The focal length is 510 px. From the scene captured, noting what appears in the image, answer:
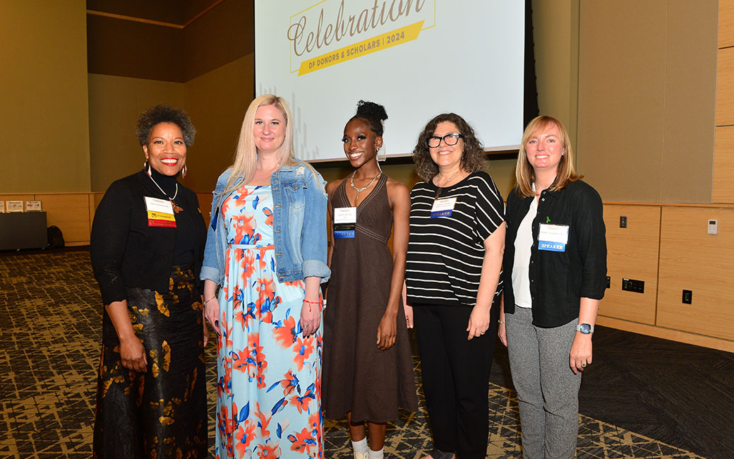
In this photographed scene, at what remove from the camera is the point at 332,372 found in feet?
6.65

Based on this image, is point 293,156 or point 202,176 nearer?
point 293,156

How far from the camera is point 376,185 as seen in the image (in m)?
2.05

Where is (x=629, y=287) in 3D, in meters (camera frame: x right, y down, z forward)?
(2.20, 0.49, 4.25)

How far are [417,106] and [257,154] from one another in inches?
134

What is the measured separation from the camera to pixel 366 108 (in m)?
2.15

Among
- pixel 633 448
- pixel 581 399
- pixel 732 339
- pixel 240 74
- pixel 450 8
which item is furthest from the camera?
pixel 240 74

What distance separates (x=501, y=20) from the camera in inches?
168

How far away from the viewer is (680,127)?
386 centimetres

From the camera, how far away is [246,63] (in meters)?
8.99

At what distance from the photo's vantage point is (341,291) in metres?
2.04

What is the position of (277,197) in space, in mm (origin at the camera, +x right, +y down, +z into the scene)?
(-315, -112, 1776)

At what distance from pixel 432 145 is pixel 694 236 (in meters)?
2.91

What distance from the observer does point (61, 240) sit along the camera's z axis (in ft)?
31.8

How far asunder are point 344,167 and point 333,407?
460 centimetres

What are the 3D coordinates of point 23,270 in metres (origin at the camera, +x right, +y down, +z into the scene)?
(-4.95, 0.59, 7.31)

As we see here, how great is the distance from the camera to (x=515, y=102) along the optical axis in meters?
4.25

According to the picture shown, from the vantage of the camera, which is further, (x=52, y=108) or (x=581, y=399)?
(x=52, y=108)

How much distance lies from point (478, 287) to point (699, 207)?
112 inches

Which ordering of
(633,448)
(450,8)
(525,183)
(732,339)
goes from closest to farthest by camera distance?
(525,183) < (633,448) < (732,339) < (450,8)

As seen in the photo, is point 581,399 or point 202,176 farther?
point 202,176

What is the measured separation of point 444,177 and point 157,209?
1081 mm

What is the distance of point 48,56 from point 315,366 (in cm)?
1050
